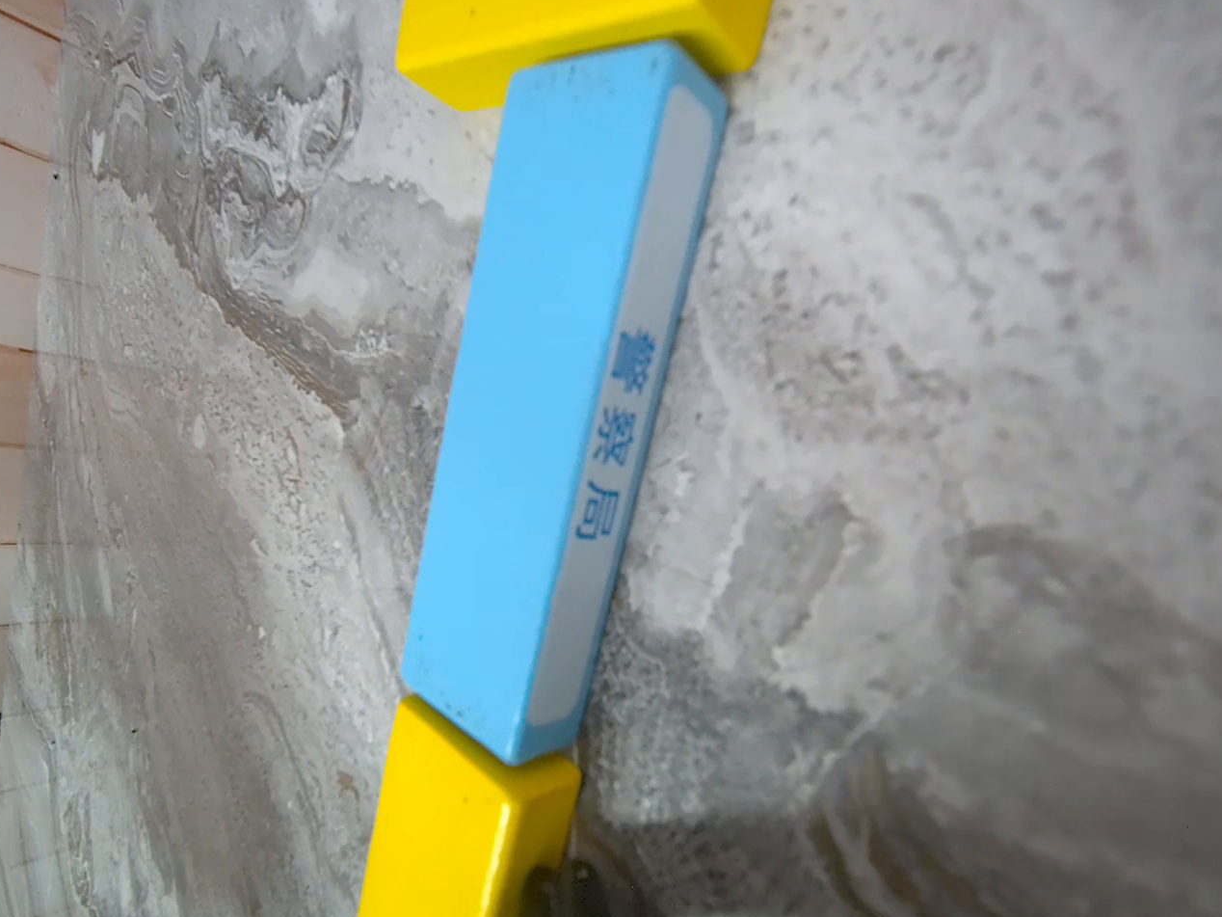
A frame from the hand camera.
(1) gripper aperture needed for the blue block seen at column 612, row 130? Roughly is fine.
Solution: Something like 0.03 m.
